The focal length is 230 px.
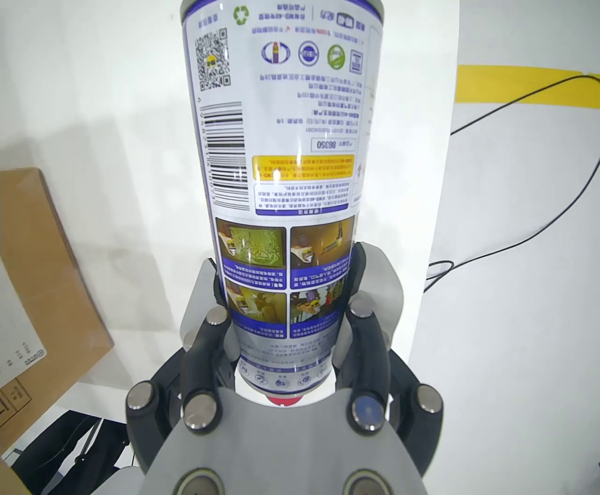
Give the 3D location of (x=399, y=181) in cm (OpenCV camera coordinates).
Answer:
(8.5, -5.3, 18.2)

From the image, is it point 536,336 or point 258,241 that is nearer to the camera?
point 258,241

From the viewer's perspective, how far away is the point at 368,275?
9.0cm

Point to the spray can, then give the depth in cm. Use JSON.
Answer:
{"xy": [280, 153], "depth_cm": 6.1}

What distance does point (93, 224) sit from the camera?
0.757 feet

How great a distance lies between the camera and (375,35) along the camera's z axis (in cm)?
6.0

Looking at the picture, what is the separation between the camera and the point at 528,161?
64.2 centimetres

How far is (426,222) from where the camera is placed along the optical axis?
18.8 cm

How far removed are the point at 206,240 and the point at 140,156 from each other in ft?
0.311

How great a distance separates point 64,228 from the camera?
0.785 ft

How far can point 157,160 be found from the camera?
19.7cm

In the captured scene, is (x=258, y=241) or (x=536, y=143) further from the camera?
(x=536, y=143)

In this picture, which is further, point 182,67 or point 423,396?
point 182,67

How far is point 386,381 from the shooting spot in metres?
0.063

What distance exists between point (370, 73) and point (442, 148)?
0.464 ft

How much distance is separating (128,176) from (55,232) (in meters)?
0.122

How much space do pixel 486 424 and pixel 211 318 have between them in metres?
1.584

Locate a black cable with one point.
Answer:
[541,230]

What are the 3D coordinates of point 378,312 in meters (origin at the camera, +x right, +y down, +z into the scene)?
(0.031, 0.024, 0.084)
